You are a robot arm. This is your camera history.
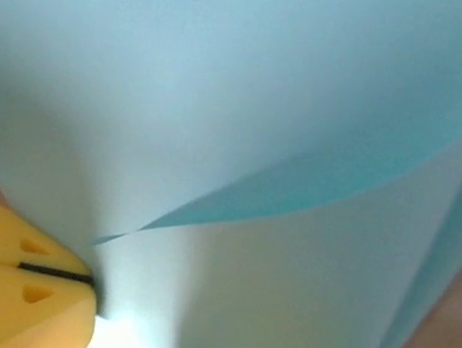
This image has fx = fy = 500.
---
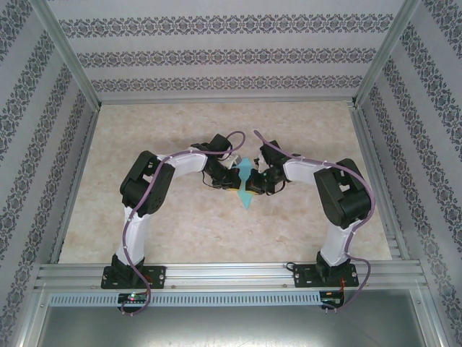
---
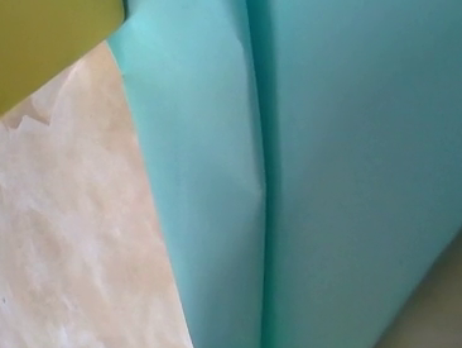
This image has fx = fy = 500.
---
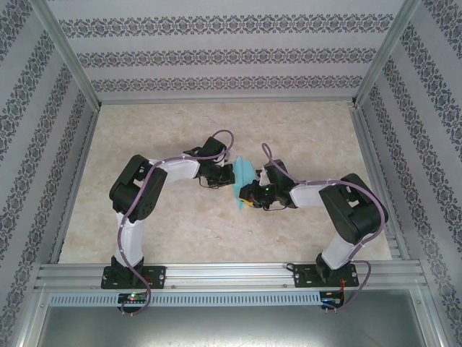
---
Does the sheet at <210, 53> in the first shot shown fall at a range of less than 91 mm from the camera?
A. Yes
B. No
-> A. Yes
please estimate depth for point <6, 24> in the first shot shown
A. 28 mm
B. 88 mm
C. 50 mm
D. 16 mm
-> B. 88 mm
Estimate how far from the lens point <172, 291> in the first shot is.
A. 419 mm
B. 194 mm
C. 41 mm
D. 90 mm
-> D. 90 mm
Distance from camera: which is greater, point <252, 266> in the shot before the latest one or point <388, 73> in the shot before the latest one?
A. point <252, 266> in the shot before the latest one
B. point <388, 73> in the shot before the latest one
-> A. point <252, 266> in the shot before the latest one
